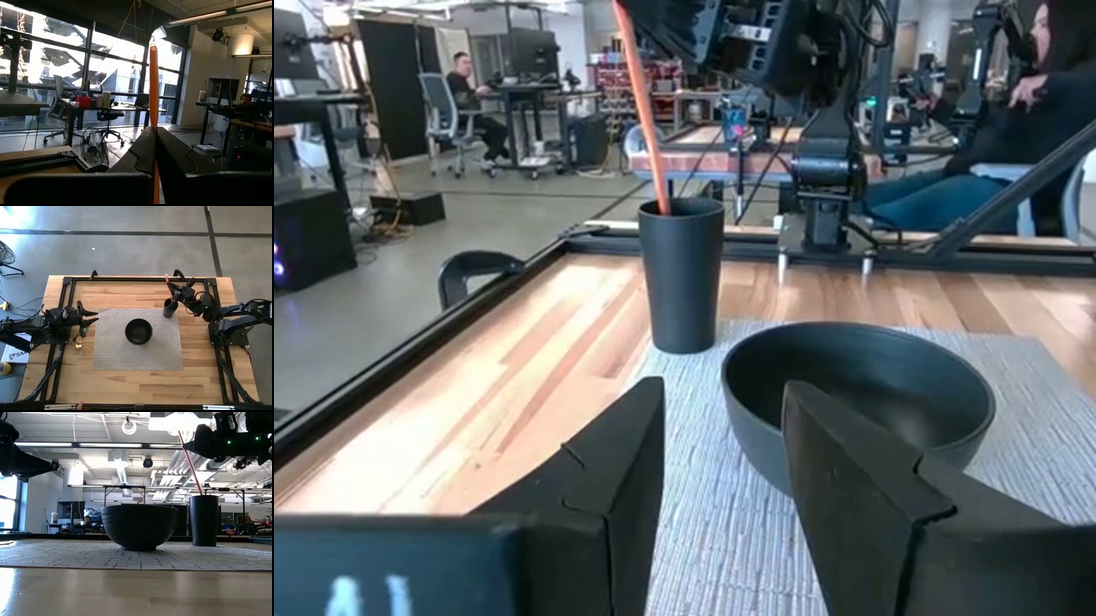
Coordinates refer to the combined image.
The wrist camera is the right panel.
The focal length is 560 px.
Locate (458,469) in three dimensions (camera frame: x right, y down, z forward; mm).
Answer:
(-156, 112, 379)

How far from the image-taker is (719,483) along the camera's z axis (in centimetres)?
36.2

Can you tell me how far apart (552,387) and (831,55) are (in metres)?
0.395

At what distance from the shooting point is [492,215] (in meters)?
4.797

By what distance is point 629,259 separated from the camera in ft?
2.616

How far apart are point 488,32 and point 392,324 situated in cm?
331.3

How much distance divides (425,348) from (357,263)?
12.385 feet

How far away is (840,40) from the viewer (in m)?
0.508

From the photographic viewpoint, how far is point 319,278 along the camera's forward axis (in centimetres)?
348.5

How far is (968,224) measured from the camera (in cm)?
70.9

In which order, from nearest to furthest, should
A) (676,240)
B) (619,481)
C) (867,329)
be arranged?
(619,481)
(867,329)
(676,240)

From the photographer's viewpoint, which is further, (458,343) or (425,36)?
(425,36)

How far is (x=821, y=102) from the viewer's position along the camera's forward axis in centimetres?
53.3

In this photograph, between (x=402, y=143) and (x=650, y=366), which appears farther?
(x=402, y=143)

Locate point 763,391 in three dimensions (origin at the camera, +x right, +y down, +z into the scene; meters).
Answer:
(0.053, 0.056, 0.376)

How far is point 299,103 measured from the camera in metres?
3.334

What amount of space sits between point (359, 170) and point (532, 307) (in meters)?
5.178
